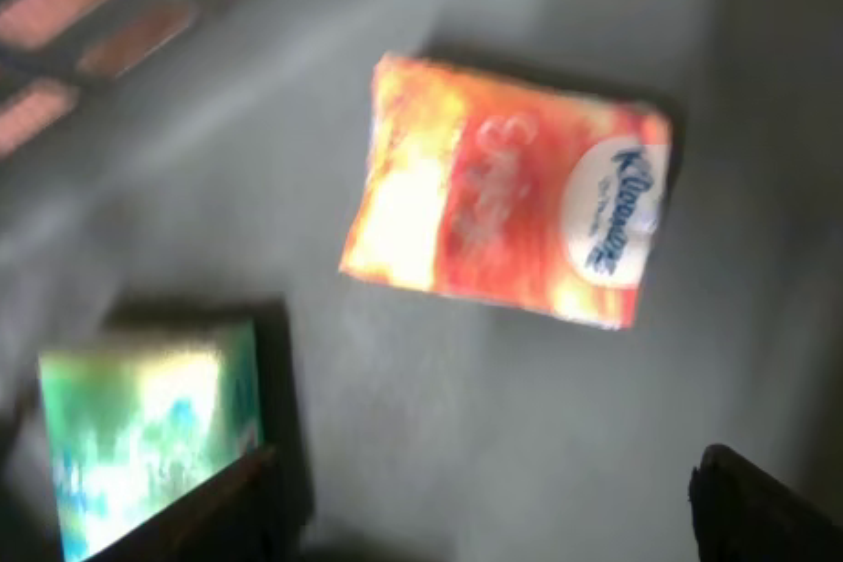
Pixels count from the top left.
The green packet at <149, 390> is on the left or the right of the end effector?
Left
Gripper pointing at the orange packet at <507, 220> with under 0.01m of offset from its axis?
No
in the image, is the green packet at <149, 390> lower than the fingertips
No
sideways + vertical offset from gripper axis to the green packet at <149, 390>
8.4cm to the left, 2.0cm down
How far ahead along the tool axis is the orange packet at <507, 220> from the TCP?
5.7cm
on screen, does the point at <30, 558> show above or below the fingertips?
Below
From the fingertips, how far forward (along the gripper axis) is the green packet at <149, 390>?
4.9cm
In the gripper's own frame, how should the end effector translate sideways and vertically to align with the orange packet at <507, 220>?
0.6cm to the right, 2.2cm up
